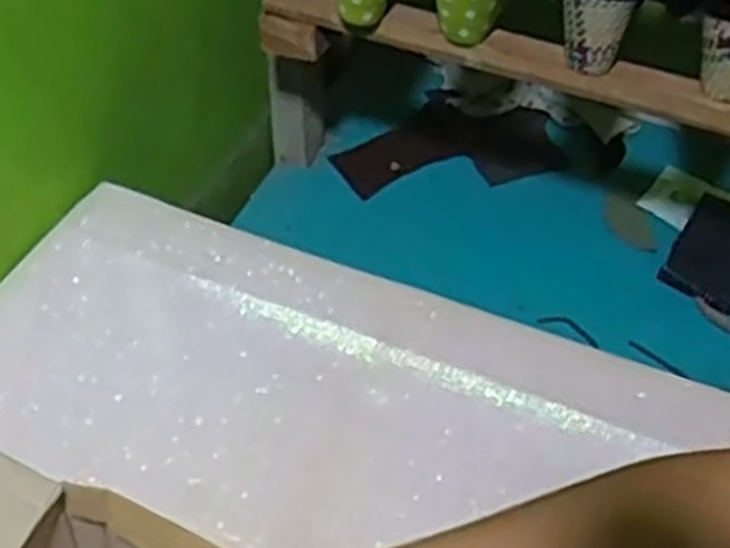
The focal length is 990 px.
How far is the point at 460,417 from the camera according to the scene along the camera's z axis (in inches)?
25.62

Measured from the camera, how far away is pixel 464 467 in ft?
2.092

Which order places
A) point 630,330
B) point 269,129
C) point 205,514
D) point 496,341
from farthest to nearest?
1. point 269,129
2. point 630,330
3. point 496,341
4. point 205,514

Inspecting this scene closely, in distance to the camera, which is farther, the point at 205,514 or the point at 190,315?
the point at 190,315

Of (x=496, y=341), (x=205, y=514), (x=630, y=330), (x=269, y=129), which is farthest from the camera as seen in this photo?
(x=269, y=129)

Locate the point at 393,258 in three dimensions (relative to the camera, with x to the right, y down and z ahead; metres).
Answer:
(0.027, -0.015, 0.915)

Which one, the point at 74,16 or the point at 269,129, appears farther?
the point at 269,129

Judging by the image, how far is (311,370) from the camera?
2.198 ft

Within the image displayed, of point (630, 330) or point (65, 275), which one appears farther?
point (630, 330)

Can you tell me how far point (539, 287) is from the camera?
891 mm

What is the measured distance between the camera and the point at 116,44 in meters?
0.788

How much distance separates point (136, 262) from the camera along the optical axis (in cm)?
72.6

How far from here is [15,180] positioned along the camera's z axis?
72.4cm

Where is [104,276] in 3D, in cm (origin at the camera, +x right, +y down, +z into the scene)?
(-18.4, 0.1, 71.9)

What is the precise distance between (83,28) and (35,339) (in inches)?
9.27

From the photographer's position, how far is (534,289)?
88.9 centimetres

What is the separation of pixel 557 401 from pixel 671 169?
1.375 feet

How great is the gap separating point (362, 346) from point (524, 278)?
26.6cm

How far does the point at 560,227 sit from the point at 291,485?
421 millimetres

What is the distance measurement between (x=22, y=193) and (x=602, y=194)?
1.753 ft

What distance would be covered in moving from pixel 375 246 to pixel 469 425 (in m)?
0.316

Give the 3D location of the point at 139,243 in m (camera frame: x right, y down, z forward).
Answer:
(-0.164, -0.023, 0.735)

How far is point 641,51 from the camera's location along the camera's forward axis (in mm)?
1034
